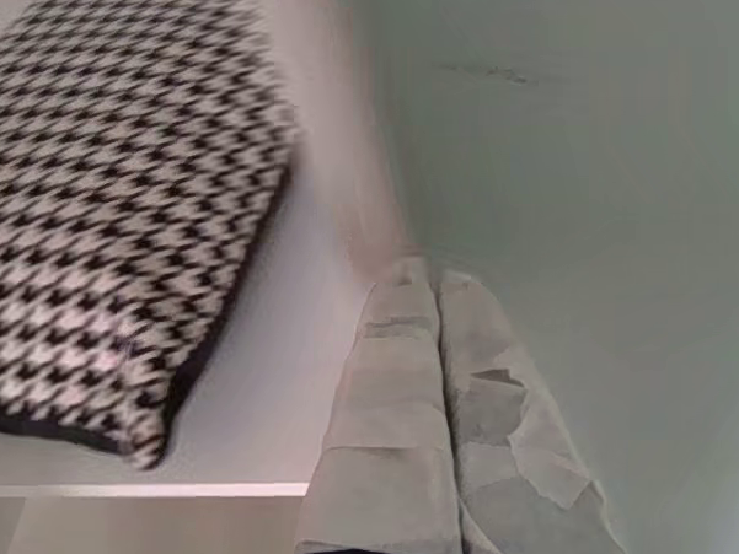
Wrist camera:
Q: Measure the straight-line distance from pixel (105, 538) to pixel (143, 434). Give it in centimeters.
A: 64 centimeters.
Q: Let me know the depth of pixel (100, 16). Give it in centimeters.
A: 58 centimeters.
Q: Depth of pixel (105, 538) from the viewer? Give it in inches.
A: 37 inches.
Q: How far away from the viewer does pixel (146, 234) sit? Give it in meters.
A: 0.45 meters.
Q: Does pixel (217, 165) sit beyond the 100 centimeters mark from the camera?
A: No.
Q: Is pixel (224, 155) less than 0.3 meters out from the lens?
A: No.
